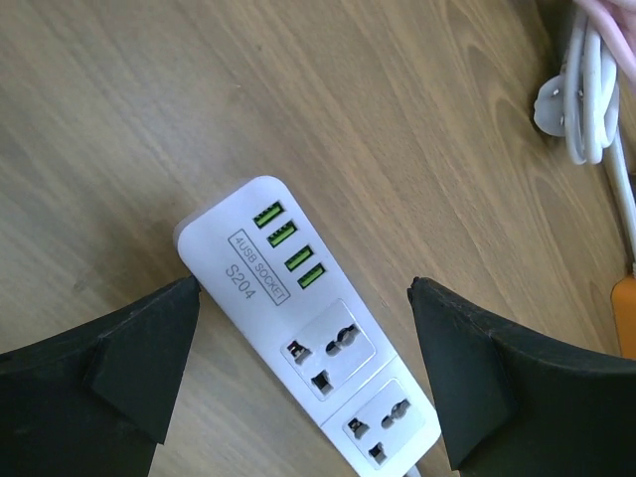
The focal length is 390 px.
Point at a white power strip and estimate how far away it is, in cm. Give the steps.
Position in the image: (252, 248)
Edge pixels: (268, 364), (362, 301)
Apparent size = √((362 - 268)² + (364 - 301)²) = 113 px
Actual size ≈ 4.8 cm
Depth = focal length · actual size / apparent size = 390 · 4.8 / 113 = 16.6 cm
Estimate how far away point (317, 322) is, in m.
0.166
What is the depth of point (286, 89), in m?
0.181
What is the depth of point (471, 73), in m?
0.220
